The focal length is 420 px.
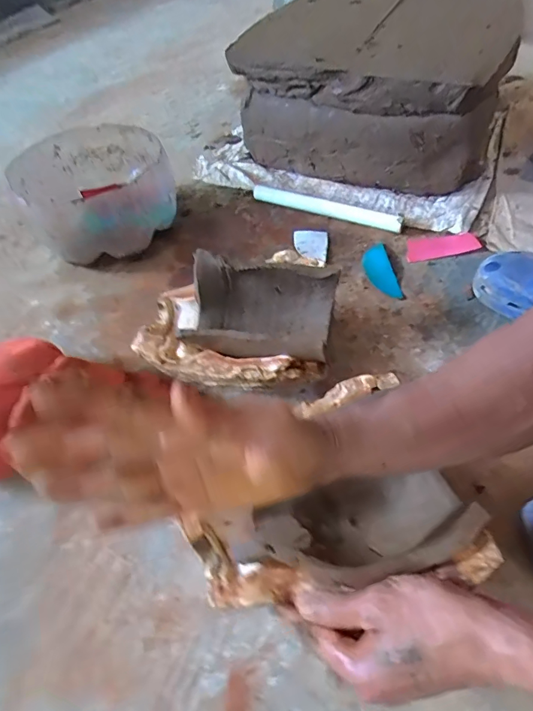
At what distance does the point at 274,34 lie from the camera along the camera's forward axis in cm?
73.1

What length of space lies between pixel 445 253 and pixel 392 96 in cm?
23.8

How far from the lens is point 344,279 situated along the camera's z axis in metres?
0.620

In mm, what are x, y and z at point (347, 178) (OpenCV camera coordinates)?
(143, -312, 749)

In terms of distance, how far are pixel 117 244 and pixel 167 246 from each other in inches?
3.00

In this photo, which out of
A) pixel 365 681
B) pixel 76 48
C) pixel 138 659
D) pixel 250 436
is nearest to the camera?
pixel 250 436

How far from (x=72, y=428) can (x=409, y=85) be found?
63.9 centimetres

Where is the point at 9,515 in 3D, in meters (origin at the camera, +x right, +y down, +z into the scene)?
(-0.270, 0.168, 0.447)

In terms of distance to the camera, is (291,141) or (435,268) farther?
(291,141)

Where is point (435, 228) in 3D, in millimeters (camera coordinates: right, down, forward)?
(267, -200, 670)

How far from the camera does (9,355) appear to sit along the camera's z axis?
456 mm

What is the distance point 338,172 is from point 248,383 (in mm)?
493

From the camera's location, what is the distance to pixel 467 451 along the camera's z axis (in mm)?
295

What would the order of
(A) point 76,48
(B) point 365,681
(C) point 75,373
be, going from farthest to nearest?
(A) point 76,48 > (C) point 75,373 > (B) point 365,681

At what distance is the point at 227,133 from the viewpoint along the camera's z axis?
0.952 m

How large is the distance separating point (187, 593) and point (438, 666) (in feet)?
0.753

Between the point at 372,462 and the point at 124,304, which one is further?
the point at 124,304

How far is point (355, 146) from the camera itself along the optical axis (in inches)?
27.41

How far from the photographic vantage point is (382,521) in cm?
38.3

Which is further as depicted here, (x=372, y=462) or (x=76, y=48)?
(x=76, y=48)

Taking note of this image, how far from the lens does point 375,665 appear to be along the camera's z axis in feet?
0.851

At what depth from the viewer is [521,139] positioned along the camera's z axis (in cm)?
79.3

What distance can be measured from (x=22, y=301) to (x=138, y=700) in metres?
0.547
